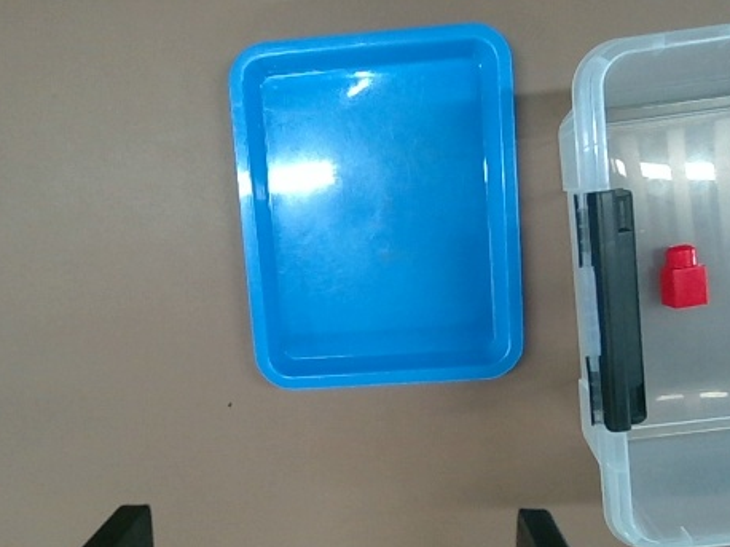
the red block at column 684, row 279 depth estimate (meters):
0.574
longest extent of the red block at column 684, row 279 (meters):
0.059
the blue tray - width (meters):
0.266
